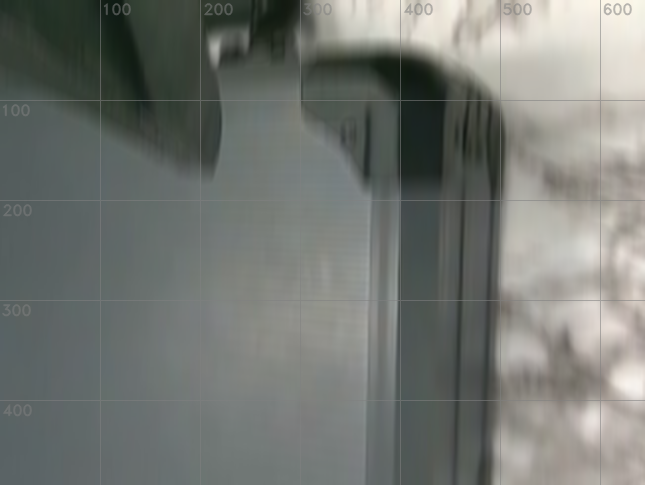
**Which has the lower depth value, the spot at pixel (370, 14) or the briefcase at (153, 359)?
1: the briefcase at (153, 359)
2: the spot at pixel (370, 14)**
1

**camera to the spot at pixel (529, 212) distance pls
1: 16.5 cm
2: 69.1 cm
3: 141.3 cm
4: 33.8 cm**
4

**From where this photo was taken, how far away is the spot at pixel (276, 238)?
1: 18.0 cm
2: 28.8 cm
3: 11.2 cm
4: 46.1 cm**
2

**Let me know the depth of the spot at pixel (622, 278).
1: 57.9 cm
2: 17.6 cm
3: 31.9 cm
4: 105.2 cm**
3

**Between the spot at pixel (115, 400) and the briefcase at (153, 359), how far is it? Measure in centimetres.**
2.7 cm

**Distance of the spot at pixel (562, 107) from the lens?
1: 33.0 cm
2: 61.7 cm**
1

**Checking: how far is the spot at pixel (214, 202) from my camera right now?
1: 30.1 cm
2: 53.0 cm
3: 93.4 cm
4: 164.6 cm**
1

